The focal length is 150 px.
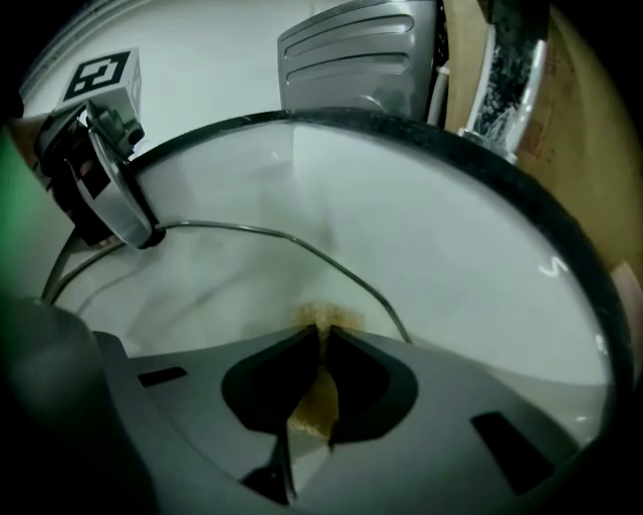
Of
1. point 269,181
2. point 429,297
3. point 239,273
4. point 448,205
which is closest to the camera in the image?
point 448,205

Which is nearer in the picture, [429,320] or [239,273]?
[429,320]

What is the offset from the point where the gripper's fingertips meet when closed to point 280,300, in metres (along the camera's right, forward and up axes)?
(-0.039, 0.048, 0.005)

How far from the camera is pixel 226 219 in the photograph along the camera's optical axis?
0.559 feet

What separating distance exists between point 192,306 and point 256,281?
0.236 feet

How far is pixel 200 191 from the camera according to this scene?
0.150 m

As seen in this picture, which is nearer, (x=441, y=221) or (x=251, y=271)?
(x=441, y=221)

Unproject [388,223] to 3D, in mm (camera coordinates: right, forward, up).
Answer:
(52, 116, 26)

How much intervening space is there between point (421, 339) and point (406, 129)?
16.5 centimetres

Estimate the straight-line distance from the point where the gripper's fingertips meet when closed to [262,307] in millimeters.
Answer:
68

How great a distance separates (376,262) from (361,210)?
5.0 cm

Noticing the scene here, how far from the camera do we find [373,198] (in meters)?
0.120

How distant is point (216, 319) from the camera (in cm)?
12.2

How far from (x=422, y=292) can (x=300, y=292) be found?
0.119 metres

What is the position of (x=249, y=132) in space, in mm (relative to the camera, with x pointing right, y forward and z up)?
(-96, 153, 159)

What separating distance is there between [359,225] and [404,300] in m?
0.081

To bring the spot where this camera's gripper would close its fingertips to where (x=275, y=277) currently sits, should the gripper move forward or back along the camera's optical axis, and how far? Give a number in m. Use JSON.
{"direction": "forward", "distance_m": 0.060}

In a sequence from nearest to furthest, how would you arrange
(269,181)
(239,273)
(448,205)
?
(448,205), (239,273), (269,181)

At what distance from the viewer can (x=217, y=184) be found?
0.158 m

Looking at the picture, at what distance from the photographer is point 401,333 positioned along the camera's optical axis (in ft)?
0.423

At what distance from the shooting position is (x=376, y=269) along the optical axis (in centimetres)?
14.3

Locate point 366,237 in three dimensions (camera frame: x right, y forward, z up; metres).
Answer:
(0.041, 0.142, 0.017)

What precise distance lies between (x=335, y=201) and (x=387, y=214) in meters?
0.066

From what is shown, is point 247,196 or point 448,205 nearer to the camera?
point 448,205

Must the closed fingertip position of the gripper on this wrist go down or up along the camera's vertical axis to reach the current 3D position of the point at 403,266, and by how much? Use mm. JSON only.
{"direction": "up", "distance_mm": 44}

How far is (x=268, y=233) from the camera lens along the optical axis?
18.4cm

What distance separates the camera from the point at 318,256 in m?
0.190
